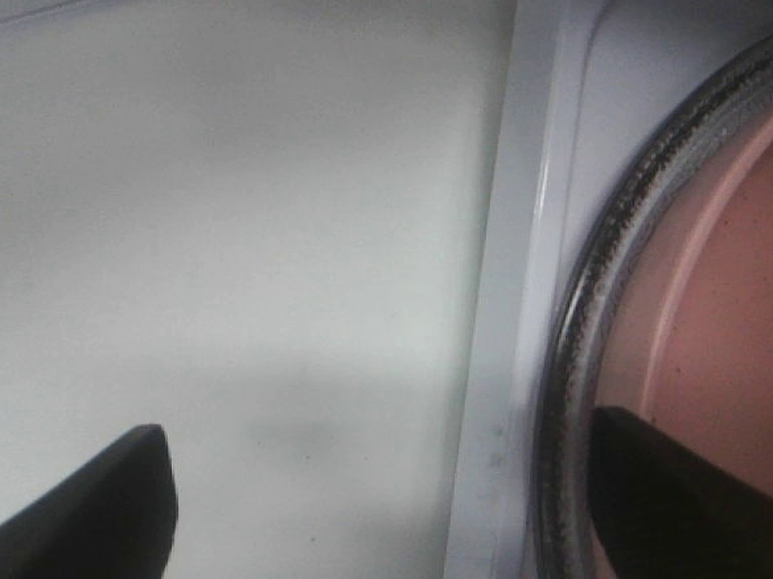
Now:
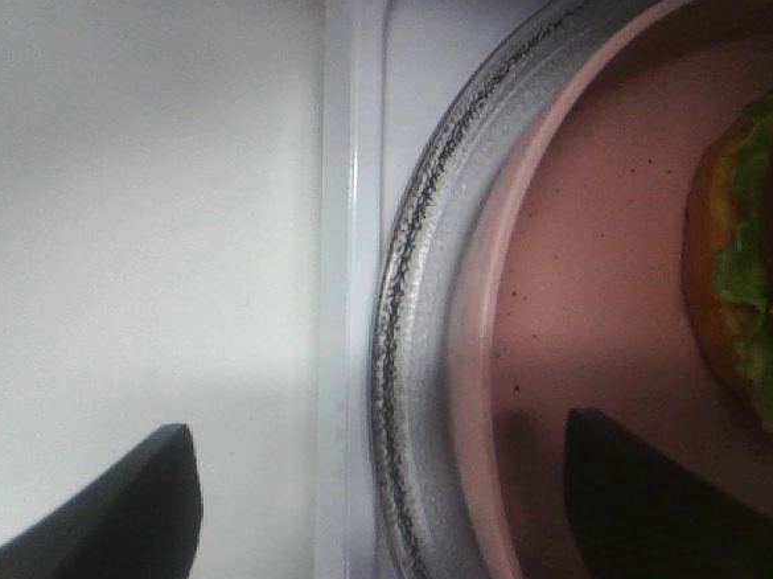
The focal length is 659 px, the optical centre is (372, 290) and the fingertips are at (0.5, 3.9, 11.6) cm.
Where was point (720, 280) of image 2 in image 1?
out of view
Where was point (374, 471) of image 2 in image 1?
[534, 496]
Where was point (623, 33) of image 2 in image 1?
out of view
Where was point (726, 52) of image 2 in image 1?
out of view
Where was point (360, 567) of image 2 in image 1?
out of view
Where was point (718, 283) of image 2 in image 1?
out of view
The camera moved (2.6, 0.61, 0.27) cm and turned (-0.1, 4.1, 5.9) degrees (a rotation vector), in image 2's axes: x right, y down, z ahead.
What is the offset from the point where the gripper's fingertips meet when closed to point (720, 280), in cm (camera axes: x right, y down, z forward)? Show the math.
Same point in image 1: out of view, so can't triangulate
Depth by eye: about 18.2 cm
Right of the camera = (x - centre x) * depth / focal length = (720 - 372) * 18.2 / 659 = 9.6 cm
Down from the camera = (y - centre y) * depth / focal length = (280 - 290) * 18.2 / 659 = -0.3 cm
Offset = (right, down, depth) - fingertips = (9.6, -0.3, 18.2) - (0.5, 3.9, 11.6) = (9.1, -4.2, 6.6) cm
Would the fingertips close on that exact spot? no
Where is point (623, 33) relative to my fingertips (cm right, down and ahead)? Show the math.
Same point in image 1: out of view, so can't triangulate
Depth by eye: about 14.0 cm
Right of the camera = (x - centre x) * depth / focal length = (623 - 372) * 14.0 / 659 = 5.3 cm
Down from the camera = (y - centre y) * depth / focal length = (33 - 290) * 14.0 / 659 = -5.5 cm
Offset = (right, down, depth) - fingertips = (5.3, -5.5, 14.0) - (0.5, 3.9, 11.6) = (4.8, -9.4, 2.4) cm
Would the fingertips close on that exact spot? no
